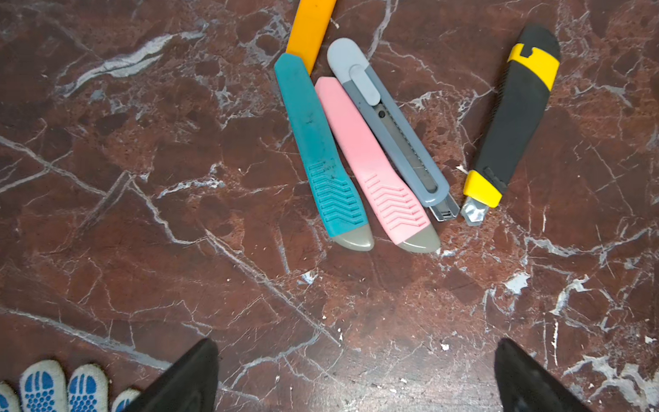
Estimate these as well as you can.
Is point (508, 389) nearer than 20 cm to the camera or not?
Yes.

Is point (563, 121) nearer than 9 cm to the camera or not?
No.

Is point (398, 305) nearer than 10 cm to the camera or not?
No.

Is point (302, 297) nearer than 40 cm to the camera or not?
Yes.

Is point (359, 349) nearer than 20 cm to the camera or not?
No.

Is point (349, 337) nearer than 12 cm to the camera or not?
No.

